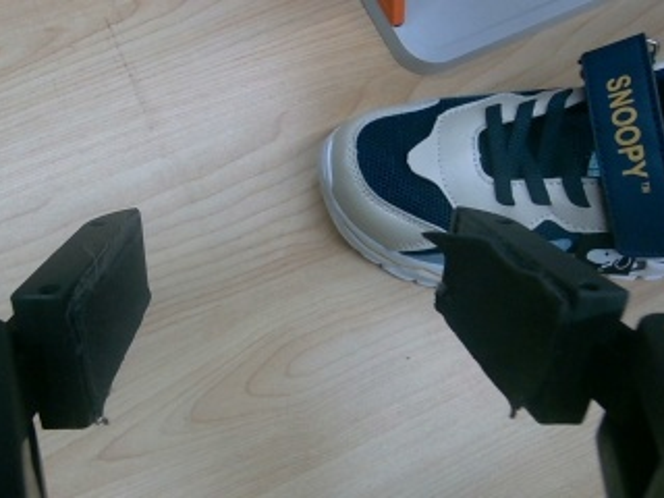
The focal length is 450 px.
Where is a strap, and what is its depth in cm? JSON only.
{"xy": [633, 146], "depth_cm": 16.5}
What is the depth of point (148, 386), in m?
0.22
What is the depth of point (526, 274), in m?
0.08
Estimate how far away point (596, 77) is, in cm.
17.5
